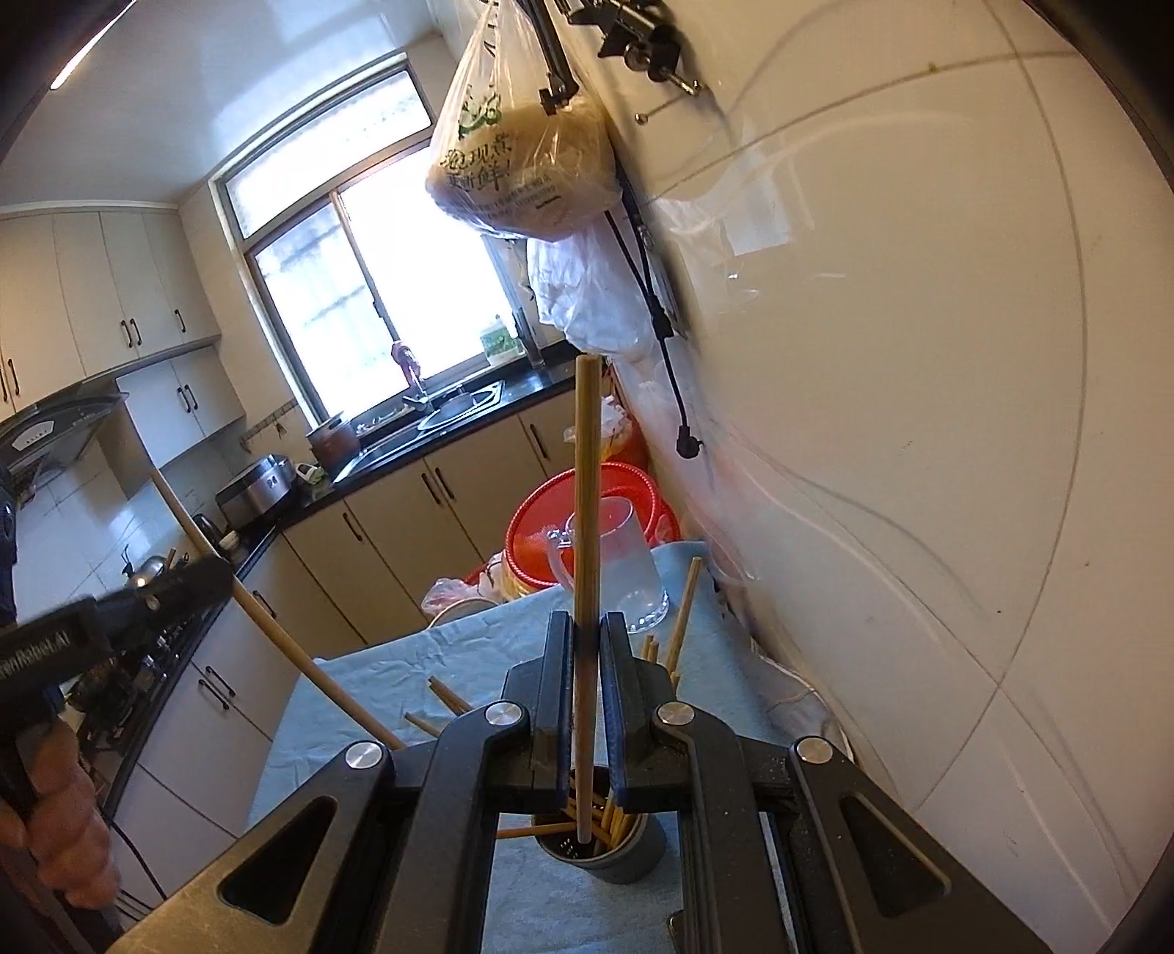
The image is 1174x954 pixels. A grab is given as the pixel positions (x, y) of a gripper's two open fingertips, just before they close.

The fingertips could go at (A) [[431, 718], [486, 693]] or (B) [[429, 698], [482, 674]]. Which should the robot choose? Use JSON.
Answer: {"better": "A", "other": "slips"}

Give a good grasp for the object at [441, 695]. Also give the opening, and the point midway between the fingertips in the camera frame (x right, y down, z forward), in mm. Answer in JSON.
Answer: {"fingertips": [[445, 725], [470, 692]], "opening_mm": 31, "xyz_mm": [-83, 139, 282]}

